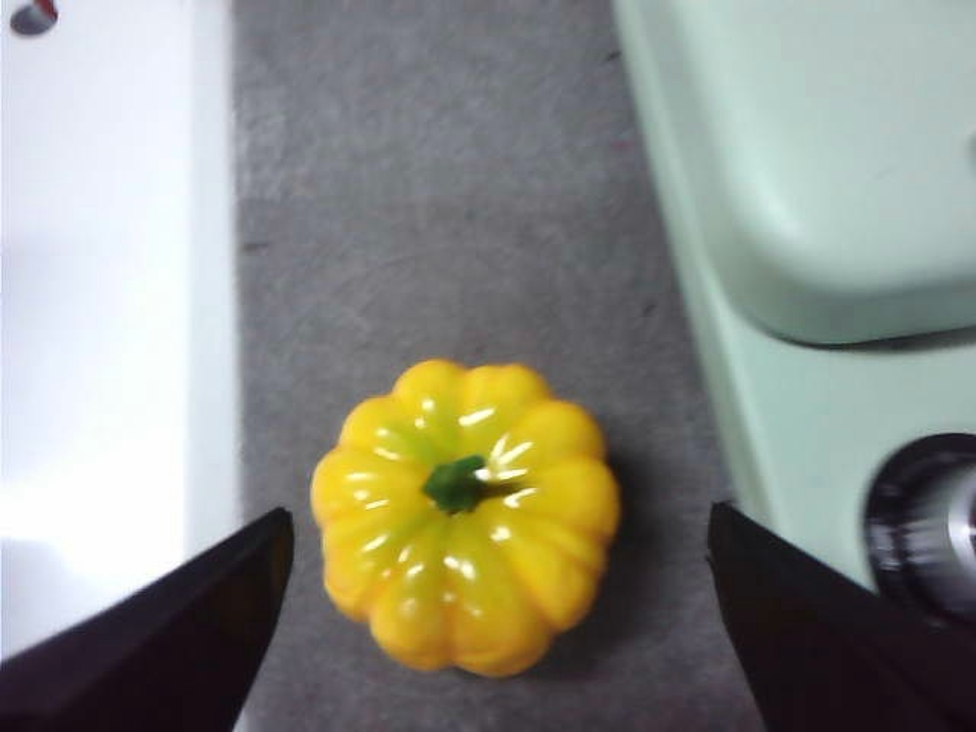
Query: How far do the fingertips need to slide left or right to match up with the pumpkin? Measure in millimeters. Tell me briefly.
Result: Probably 9 mm to the left.
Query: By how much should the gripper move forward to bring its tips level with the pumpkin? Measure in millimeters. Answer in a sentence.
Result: It's 35 mm.
